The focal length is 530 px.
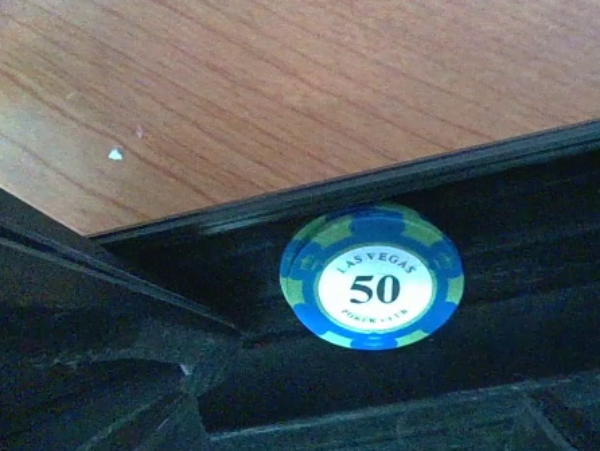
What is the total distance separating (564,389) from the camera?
12.8cm

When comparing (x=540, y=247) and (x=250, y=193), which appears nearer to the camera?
(x=540, y=247)

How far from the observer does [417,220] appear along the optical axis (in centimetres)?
10.8

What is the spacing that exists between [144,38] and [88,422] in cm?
9.7

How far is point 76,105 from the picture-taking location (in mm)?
152

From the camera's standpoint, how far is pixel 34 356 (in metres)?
0.078

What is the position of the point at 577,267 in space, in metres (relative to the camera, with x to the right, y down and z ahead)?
(0.068, 0.010, 0.123)

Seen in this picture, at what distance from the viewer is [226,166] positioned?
145 millimetres

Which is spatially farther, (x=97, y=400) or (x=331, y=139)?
(x=331, y=139)

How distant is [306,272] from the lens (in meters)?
0.116

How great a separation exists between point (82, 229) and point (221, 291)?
0.046 metres

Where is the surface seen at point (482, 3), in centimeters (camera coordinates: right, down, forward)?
(4.5, -5.5, 12.6)

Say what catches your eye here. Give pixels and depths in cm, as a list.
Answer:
- blue-and-green chip (373, 279): 11.7 cm

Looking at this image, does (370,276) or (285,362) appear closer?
(370,276)

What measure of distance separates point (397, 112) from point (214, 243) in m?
0.059

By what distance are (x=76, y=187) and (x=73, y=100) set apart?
0.080ft

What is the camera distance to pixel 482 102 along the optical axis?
12.9 centimetres

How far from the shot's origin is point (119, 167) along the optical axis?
0.152 m
